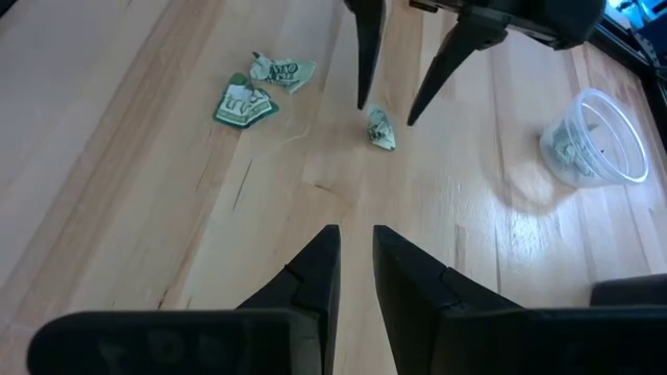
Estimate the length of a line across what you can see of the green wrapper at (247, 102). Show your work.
True size ~ 2.9 cm
Edges: (230, 125), (258, 89)
Apparent size = sqrt((258 - 230)**2 + (125 - 89)**2) = 46 px
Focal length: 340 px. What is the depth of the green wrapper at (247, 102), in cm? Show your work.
Distance from the camera = focal length * true size / apparent size = 340 * 2.9 / 46 = 21.4 cm
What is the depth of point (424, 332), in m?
0.065
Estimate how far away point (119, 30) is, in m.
0.209
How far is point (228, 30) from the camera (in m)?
0.245
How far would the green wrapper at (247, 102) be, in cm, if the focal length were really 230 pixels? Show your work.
Distance from the camera = focal length * true size / apparent size = 230 * 2.9 / 46 = 14.5 cm
